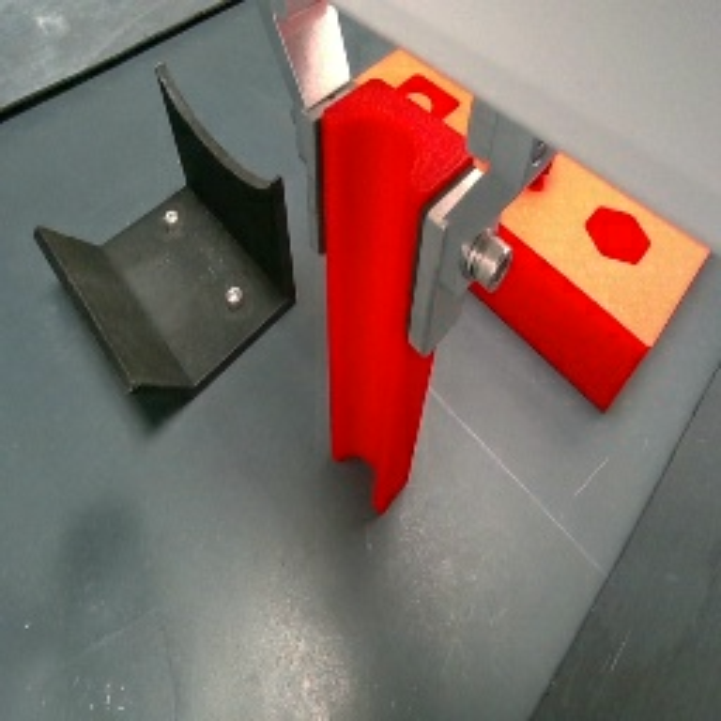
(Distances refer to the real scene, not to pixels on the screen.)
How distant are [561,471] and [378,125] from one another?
180mm

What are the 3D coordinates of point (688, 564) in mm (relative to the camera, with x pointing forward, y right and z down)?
(190, 146, 66)

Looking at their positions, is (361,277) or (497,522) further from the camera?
(497,522)

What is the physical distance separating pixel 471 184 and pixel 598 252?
0.165 m

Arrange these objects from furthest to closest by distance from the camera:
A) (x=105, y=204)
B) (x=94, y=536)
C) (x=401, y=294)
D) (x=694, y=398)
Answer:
(x=105, y=204)
(x=694, y=398)
(x=94, y=536)
(x=401, y=294)

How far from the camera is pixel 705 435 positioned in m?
0.232

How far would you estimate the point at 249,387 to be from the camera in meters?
0.261

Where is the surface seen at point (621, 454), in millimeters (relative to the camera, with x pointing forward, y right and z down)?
(243, 150, 38)

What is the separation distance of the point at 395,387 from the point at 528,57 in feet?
0.361

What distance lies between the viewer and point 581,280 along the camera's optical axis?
0.232m

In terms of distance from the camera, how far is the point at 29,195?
333 mm

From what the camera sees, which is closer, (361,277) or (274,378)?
(361,277)

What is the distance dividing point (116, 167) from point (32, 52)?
127mm

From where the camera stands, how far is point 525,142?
4.01 inches

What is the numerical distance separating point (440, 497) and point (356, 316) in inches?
3.90

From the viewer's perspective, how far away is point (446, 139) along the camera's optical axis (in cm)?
13.2

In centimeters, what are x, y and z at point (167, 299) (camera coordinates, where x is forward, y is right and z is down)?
(28.1, -11.8, -3.0)

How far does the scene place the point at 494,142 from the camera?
0.108m

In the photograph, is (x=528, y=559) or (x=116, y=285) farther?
(x=116, y=285)

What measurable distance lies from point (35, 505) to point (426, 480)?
0.206 meters

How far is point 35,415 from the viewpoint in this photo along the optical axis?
0.252 metres

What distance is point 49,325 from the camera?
280 millimetres

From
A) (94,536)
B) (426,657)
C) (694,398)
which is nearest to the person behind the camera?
(426,657)
